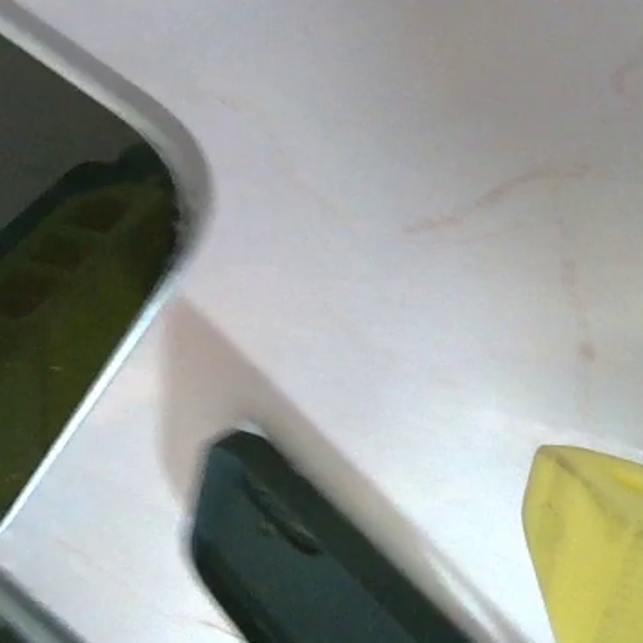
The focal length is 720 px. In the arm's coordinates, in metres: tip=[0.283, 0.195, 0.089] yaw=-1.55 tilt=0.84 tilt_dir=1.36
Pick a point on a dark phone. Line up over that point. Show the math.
Dark phone: pixel (309, 591)
Going straight down, the gripper lands at: (523, 317)
Error right in the picture ~ -0.050 m
Error up in the picture ~ -0.103 m
Picture right, in the arm's axes = (cos(yaw), sin(yaw)) = (cos(-1.55), sin(-1.55)) = (0.021, -1.000)
Picture up, in the arm's axes = (-sin(yaw), cos(yaw)) = (1.000, 0.021)
Move = error right * picture right + error up * picture up = -0.050 * (0.021, -1.000) + (-0.103) * (1.000, 0.021) = (-0.104, 0.048) m
New position = tip + move = (0.283, 0.195) + (-0.104, 0.048) = (0.179, 0.243) m
Length of the move = sqrt((-0.104)**2 + 0.048**2) = 0.115 m
Already lined up (within 0.02 m)? 0.115 >= 0.02, so no
